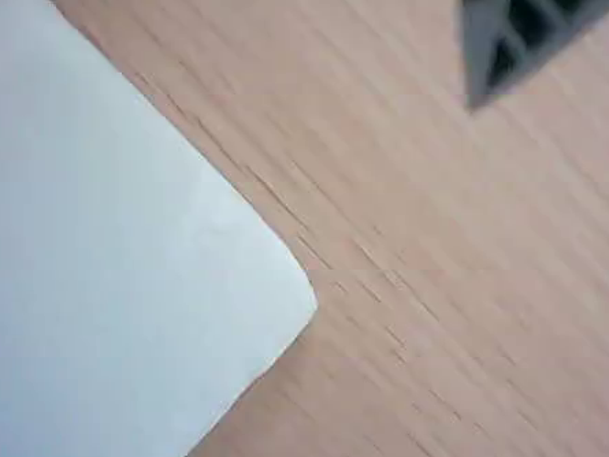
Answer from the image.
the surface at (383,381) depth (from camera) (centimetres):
22
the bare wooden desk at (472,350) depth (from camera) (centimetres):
22
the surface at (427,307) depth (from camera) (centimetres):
22
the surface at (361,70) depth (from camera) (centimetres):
21
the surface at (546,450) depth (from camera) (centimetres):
22
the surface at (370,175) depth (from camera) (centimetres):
22
